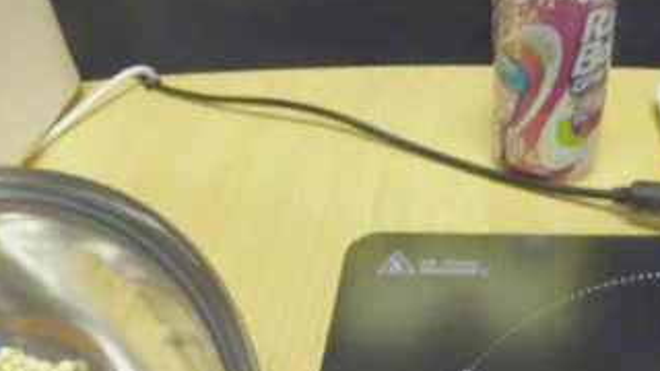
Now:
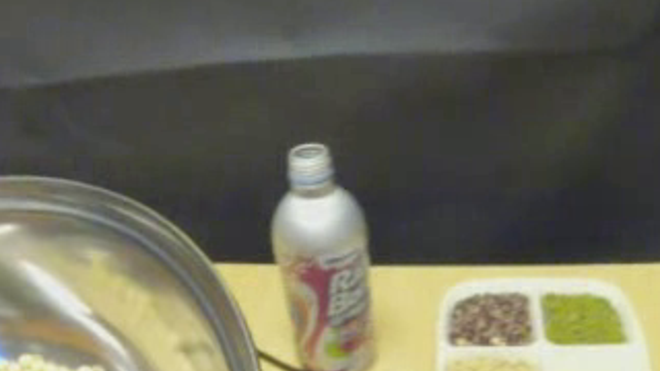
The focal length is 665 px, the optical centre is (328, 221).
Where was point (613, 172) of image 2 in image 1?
out of view
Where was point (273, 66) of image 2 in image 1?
out of view
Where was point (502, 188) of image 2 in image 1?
out of view
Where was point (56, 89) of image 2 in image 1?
out of view
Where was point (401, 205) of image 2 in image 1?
hidden
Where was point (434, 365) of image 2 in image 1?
out of view
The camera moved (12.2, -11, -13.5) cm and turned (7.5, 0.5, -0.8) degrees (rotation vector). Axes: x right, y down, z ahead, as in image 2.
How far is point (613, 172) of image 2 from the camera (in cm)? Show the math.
In image 1: out of view, so can't triangulate
Depth by eye ~ 64.5 cm
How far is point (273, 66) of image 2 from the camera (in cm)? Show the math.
In image 1: out of view, so can't triangulate
Depth by eye ~ 64.7 cm
